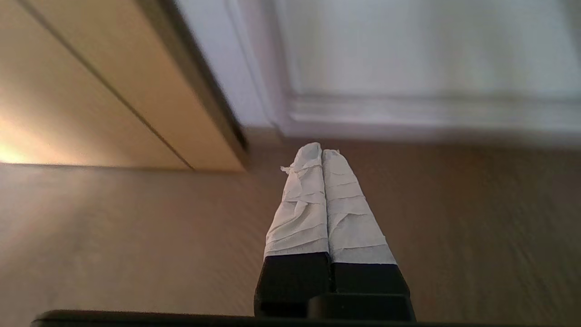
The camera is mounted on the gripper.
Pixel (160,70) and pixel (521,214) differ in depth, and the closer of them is pixel (160,70).
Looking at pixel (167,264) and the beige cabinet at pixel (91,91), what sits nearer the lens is the beige cabinet at pixel (91,91).
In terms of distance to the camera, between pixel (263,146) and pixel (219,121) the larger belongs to pixel (263,146).
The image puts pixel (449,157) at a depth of seventy-four centimetres.
